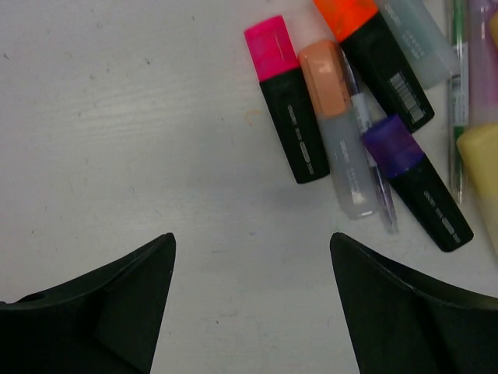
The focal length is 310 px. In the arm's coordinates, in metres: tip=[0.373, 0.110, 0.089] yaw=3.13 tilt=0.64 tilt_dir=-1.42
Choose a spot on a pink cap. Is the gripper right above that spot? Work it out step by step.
Pink cap: at (274, 56)
Where the gripper would land: (266, 190)
Offset right in the picture: about 0.005 m
Offset up in the picture: about 0.088 m
Picture right, in the arm's axes = (cos(yaw), sin(yaw)) = (cos(3.13), sin(3.13)) = (-1.000, 0.012)
Picture up, in the arm's axes = (-sin(yaw), cos(yaw)) = (-0.012, -1.000)
Move = offset right * picture right + offset up * picture up = 0.005 * (-1.000, 0.012) + 0.088 * (-0.012, -1.000) = (-0.006, -0.088) m
Target = tip + move = (0.373, 0.110) + (-0.006, -0.088) = (0.367, 0.022) m
Length of the move = sqrt((-0.006)^2 + (-0.088)^2) = 0.088 m
Lined up (within 0.02 m)? 0.088 >= 0.02, so no
